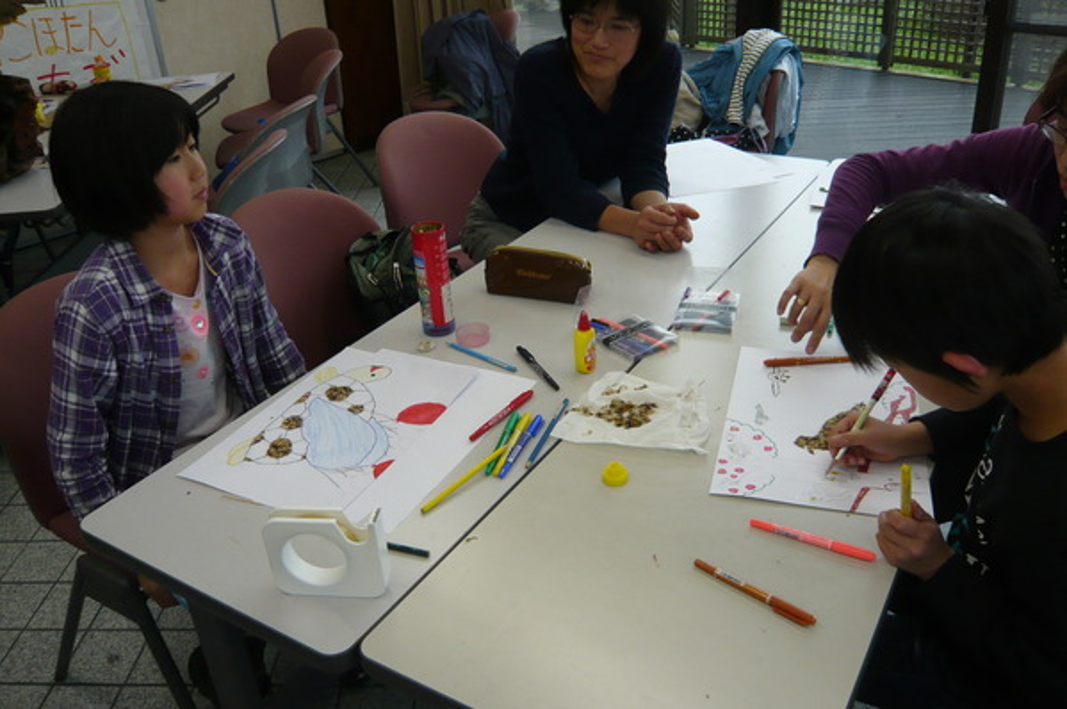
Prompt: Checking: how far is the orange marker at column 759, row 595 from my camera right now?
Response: Approximately 1.2 m.

